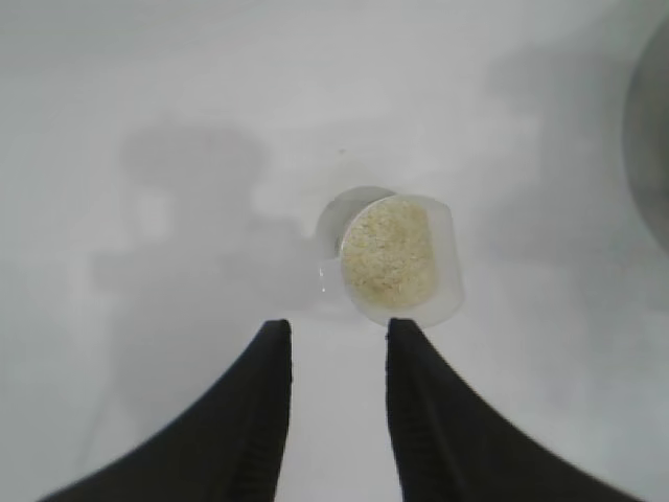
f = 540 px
If I'm looking through this camera, how far away is point x=201, y=294? Roughly is fine. Spell it out.
thirty-four centimetres

Say which is nearer to the lens: point x=351, y=124 or point x=174, y=428.
point x=174, y=428

What is the depth value of point x=485, y=197? Roughly is fine. Spell it out.
thirty-five centimetres

In this picture, how far from the camera is point x=200, y=265? Roughly is fine. Spell it out.
thirty-three centimetres

what depth is point x=325, y=182 at
Roughly is fine. Spell it out.
thirty-four centimetres

